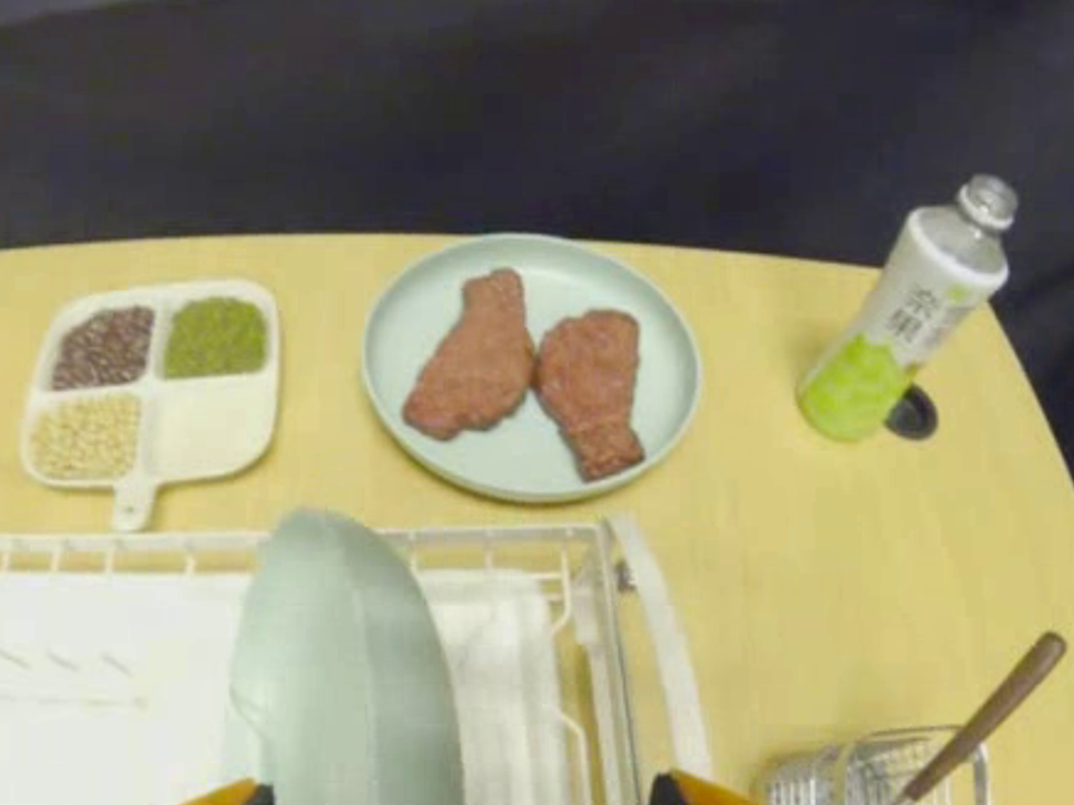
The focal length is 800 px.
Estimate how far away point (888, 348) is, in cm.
39.9
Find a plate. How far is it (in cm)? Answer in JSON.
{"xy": [513, 464], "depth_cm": 45.5}
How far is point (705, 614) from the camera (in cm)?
42.0
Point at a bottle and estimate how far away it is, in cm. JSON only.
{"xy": [942, 274], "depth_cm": 33.7}
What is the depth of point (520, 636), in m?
0.396
